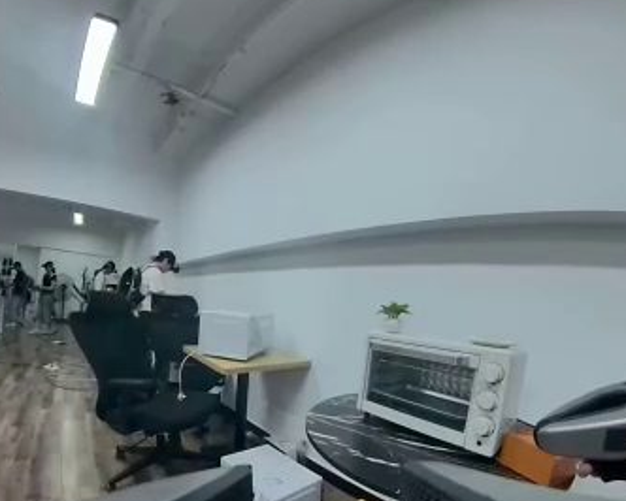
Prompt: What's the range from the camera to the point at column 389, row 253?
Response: Around 1508 millimetres

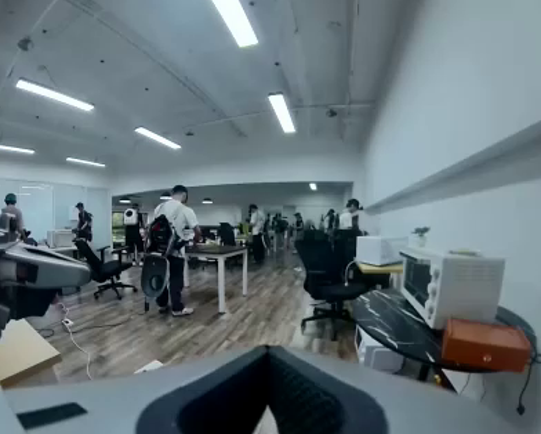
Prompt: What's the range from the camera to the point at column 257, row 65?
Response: Around 2915 millimetres

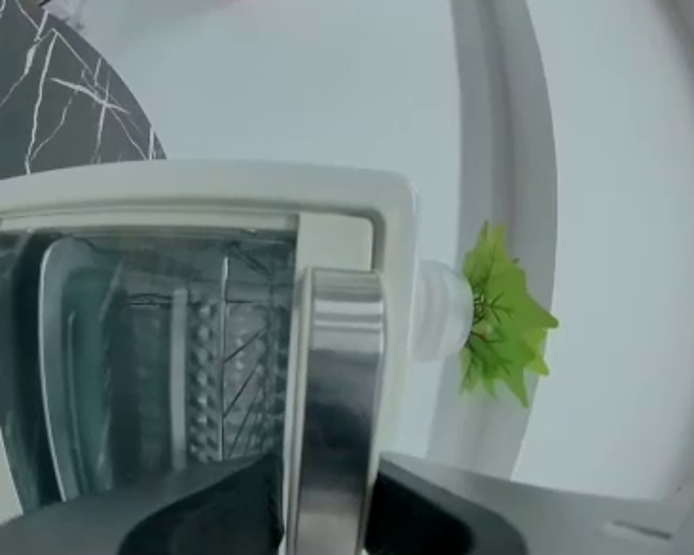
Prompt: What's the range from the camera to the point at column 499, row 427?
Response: Around 668 millimetres

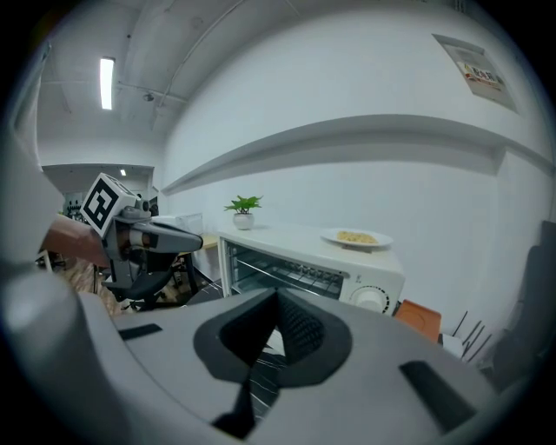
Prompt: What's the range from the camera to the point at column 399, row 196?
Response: Around 514 millimetres

